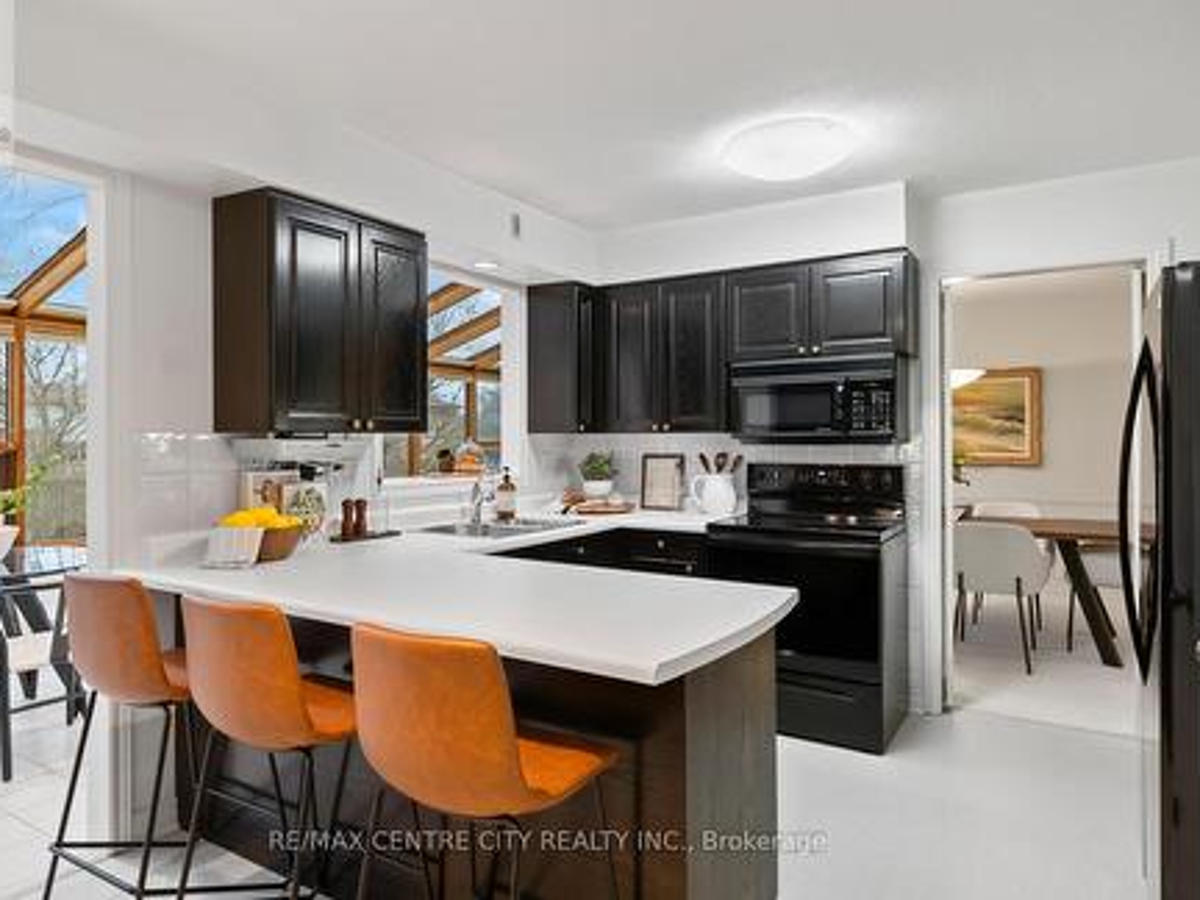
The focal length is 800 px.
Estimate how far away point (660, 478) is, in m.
4.664
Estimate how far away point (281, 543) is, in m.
2.774
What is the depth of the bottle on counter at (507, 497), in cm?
411.7
